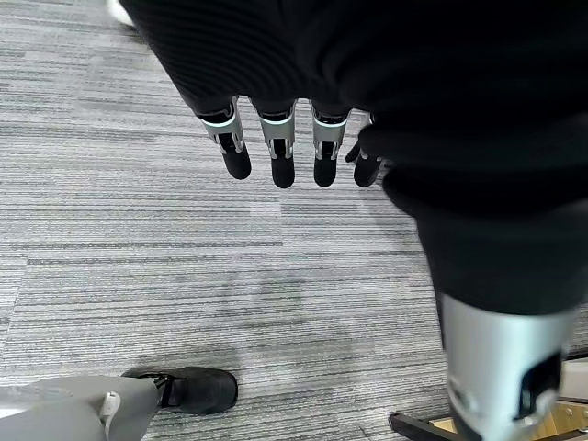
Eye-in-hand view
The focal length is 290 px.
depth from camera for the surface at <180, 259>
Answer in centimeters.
~56.7 cm.

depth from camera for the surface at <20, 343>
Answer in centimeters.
~47.3 cm.

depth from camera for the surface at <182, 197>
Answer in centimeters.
~61.4 cm.

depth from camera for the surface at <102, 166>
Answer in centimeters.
~60.9 cm.

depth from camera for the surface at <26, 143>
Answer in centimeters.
~59.9 cm.

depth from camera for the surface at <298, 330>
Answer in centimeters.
~56.0 cm.

